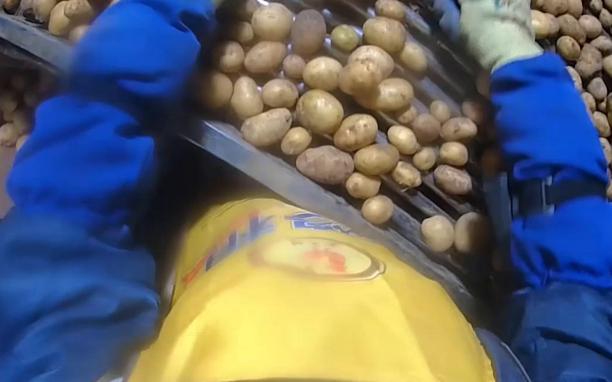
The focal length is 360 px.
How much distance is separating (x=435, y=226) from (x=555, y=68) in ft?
0.817

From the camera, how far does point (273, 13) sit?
355 mm

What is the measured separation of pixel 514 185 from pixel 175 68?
1.055 feet

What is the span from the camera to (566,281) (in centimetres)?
21.6

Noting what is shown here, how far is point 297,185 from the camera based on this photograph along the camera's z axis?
39.2 cm

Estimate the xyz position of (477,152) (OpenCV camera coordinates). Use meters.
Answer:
(0.225, -0.060, 0.445)

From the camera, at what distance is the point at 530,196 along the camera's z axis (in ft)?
0.952

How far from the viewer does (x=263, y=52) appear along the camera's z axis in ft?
1.221

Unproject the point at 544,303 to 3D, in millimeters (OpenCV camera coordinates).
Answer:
(174, 73, 213)

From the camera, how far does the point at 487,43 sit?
31.3 cm

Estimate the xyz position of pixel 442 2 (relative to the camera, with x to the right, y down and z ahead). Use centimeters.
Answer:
(14.5, -21.9, 34.6)

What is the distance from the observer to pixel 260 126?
37.9cm

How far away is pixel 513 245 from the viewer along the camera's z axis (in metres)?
0.284

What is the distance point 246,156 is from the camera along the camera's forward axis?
14.72 inches
